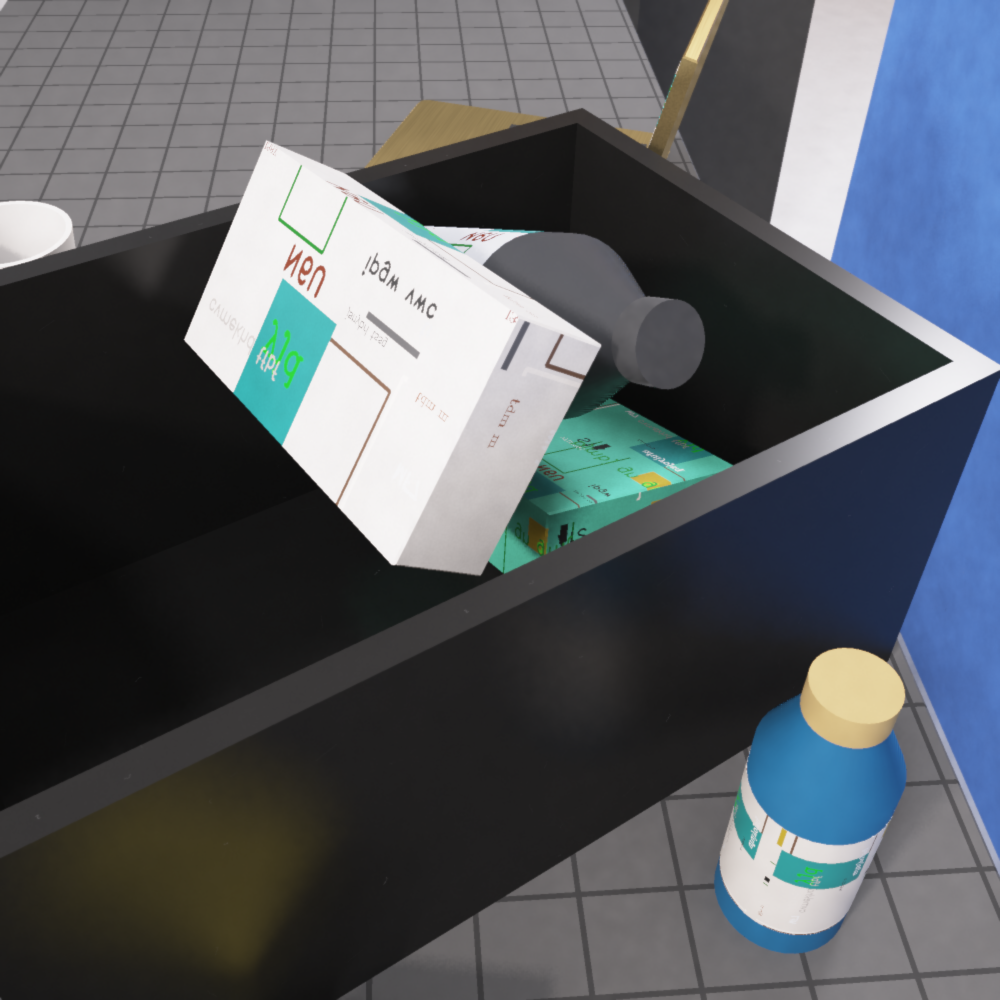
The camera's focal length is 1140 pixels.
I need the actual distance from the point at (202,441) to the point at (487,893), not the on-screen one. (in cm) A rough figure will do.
25 cm
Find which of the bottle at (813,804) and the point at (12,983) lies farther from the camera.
the bottle at (813,804)
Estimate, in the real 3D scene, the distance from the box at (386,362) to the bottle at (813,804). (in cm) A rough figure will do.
20 cm
